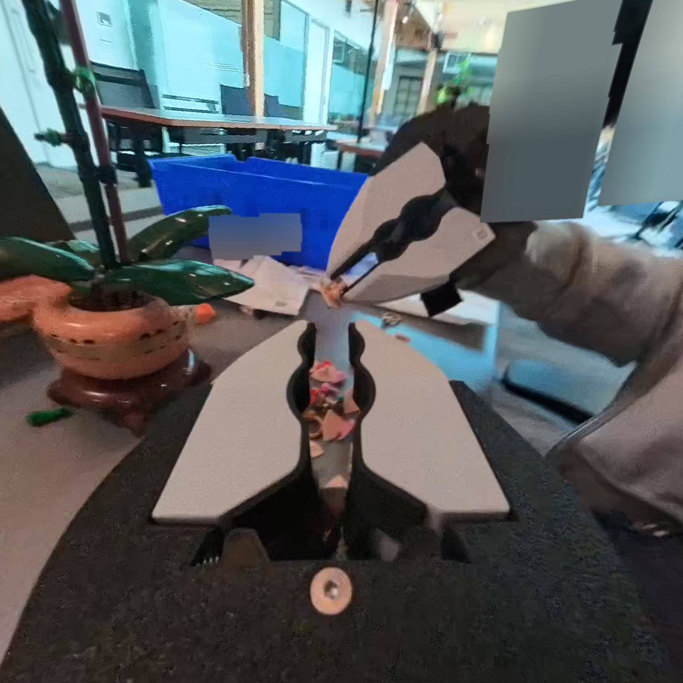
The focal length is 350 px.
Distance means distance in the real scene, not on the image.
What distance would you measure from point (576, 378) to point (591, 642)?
469mm

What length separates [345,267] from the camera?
0.542ft

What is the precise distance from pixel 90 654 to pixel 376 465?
51 millimetres

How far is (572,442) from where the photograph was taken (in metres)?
0.32

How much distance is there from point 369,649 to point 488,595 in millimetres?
18

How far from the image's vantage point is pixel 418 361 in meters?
0.10

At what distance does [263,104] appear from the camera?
4.35m

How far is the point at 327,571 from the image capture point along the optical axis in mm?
51

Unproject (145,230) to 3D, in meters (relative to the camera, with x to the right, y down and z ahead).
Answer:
(-0.122, -0.069, 0.215)

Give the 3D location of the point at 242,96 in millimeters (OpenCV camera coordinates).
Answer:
(-1011, -2488, 3562)

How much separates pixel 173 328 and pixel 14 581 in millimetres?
126

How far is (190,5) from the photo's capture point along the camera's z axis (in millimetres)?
4508

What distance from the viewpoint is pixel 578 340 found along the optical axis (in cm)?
31.0

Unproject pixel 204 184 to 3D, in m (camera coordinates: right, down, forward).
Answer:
(-0.170, -0.195, 0.432)

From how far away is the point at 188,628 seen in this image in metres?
0.04

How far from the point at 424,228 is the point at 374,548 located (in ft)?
0.56

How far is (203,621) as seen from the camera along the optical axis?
46 mm
